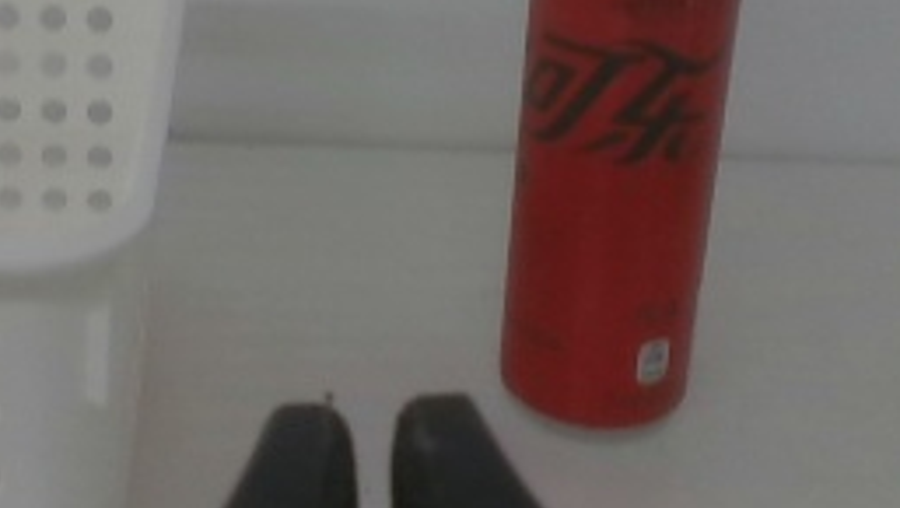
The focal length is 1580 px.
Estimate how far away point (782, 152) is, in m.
0.67
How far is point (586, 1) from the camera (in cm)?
41.1
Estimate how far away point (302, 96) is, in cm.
65.7
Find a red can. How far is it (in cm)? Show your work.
Pixel: (621, 166)
Edge pixels: (515, 155), (713, 177)
Span in the image = sqrt((713 - 515)^2 + (177 - 155)^2) = 199 px
Actual span ≈ 5.4 cm
Distance from the camera = focal length * actual span / span in the image = 1580 * 5.4 / 199 = 42.9 cm
